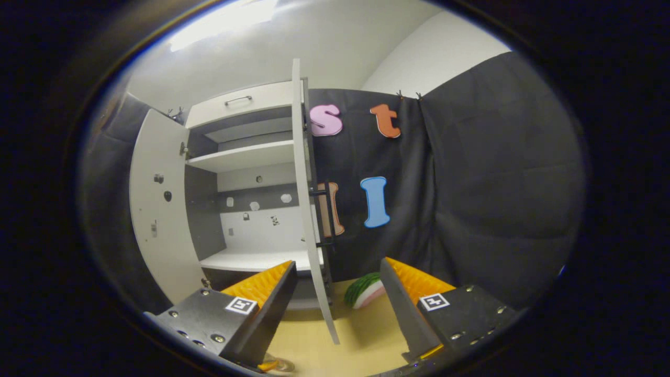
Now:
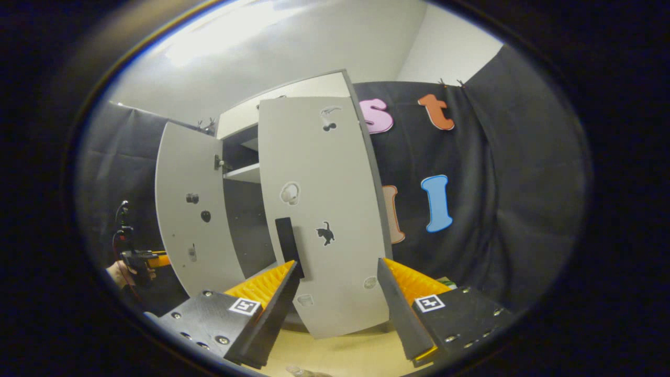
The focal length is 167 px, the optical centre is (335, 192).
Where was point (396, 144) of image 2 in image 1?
[342, 146]
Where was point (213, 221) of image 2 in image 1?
[173, 201]
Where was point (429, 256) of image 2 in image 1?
[368, 250]
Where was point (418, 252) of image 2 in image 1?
[356, 246]
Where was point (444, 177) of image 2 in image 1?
[383, 179]
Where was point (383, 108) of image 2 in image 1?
[336, 113]
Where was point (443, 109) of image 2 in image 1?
[392, 118]
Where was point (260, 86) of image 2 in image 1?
[232, 80]
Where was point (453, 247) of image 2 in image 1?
[392, 243]
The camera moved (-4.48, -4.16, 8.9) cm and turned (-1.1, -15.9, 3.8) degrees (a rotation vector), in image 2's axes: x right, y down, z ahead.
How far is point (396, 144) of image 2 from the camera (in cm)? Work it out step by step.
Same point in image 1: (342, 146)
Lens distortion: too large to triangulate
Depth: about 76.2 cm
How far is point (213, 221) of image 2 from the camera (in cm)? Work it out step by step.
Same point in image 1: (173, 201)
Lens distortion: too large to triangulate
Depth: about 39.8 cm
